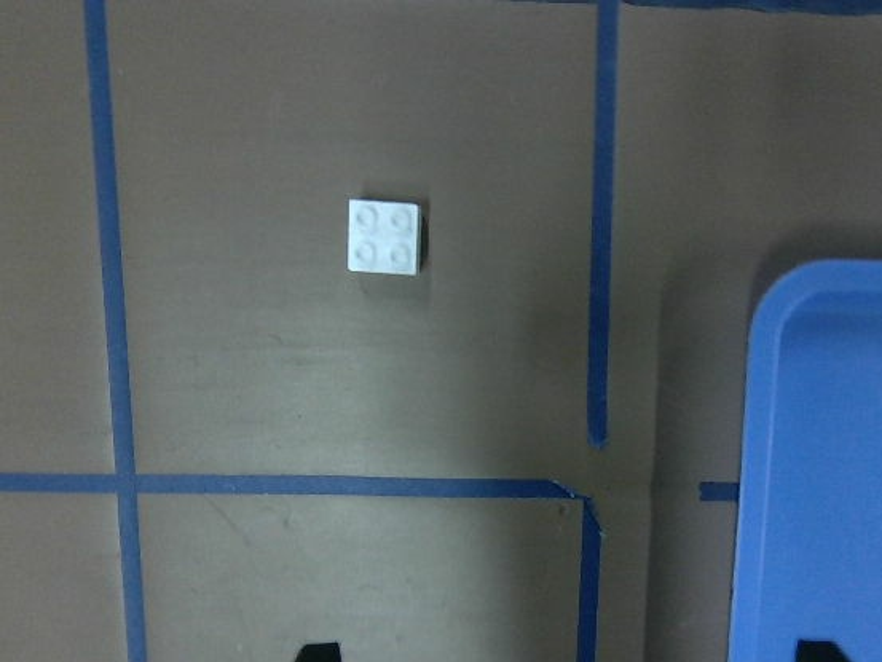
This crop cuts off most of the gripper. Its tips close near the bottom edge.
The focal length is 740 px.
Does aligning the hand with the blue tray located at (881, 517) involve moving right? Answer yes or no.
yes
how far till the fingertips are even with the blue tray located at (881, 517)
Close to 9.1in.
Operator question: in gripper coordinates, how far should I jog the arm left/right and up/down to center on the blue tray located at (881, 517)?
Shift 7.1in right and 1.5in down.
